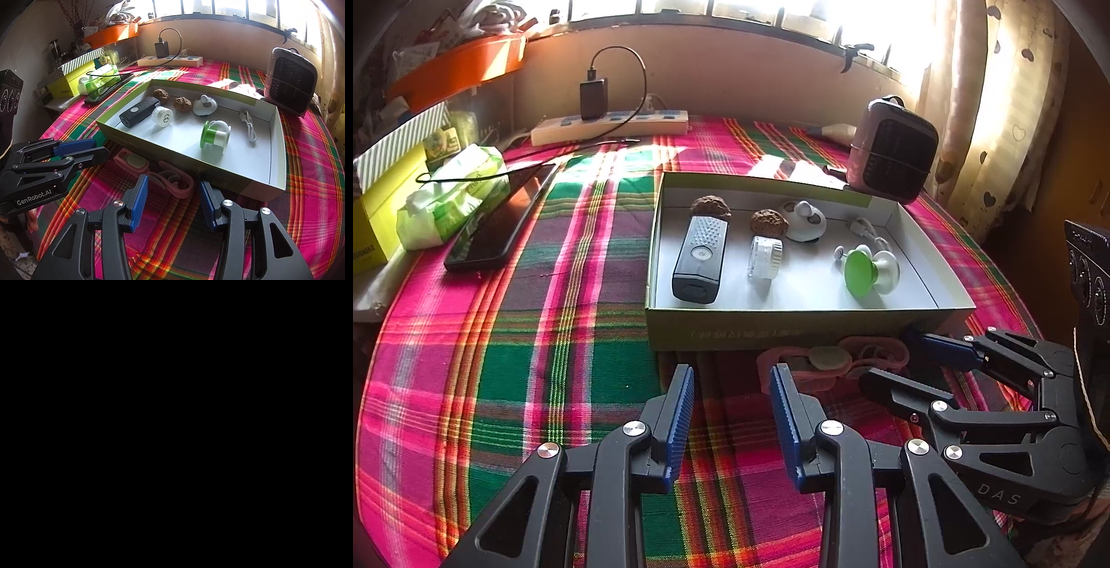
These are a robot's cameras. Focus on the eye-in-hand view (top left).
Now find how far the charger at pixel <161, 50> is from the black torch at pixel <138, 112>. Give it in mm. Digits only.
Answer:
372
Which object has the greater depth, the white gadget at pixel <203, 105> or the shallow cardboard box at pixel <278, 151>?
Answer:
white gadget
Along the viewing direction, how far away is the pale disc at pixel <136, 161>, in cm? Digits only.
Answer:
13.6
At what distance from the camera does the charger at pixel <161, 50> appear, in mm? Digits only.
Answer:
403
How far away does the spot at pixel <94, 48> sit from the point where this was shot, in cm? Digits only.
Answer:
41.8
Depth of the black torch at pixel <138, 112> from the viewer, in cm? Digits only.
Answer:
19.0
